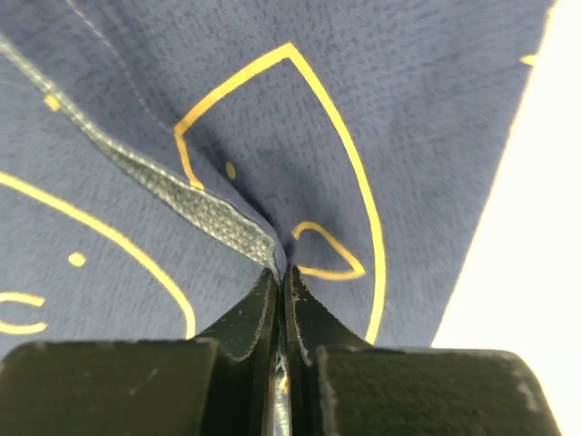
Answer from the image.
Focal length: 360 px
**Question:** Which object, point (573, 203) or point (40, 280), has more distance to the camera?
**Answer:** point (40, 280)

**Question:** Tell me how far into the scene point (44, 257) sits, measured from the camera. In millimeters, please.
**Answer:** approx. 164 mm

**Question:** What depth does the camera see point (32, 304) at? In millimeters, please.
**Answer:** approx. 179 mm

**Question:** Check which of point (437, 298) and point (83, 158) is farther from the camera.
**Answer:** point (437, 298)

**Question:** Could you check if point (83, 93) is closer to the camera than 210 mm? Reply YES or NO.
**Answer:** YES

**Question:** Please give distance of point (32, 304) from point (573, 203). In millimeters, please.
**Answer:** approx. 257 mm

